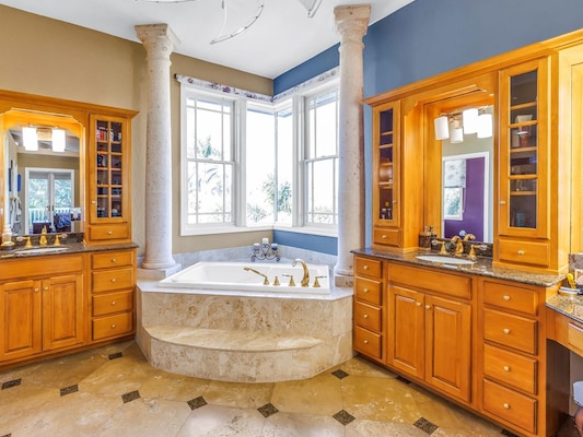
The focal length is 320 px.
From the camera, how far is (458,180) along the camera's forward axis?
2617 millimetres

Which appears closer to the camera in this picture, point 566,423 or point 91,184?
point 566,423

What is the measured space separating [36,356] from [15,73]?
8.37ft

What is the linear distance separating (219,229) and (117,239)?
1.32 metres

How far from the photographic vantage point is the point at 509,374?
72.9 inches

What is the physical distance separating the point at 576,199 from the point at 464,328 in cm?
105

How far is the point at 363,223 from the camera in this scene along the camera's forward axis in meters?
3.11

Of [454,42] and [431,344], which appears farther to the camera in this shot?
[454,42]

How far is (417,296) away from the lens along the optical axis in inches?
90.7

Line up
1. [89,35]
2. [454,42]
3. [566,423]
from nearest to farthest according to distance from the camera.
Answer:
1. [566,423]
2. [454,42]
3. [89,35]

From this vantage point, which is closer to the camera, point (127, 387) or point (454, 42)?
point (127, 387)

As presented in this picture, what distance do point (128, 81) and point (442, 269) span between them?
360 cm

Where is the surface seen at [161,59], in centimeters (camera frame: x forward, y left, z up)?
(334, 136, 166)

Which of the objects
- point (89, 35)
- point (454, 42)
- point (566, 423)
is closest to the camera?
point (566, 423)

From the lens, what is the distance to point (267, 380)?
2.39 meters

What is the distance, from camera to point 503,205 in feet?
7.01

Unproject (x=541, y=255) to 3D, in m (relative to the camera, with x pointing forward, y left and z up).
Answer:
(1.97, -1.48, -0.22)

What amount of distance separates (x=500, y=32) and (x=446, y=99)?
55 centimetres

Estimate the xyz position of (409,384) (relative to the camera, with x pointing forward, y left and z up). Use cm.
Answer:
(241, -87, -122)

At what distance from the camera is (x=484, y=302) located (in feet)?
6.44

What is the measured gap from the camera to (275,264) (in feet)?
12.1

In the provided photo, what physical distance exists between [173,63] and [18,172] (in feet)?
6.58

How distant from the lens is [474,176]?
251cm
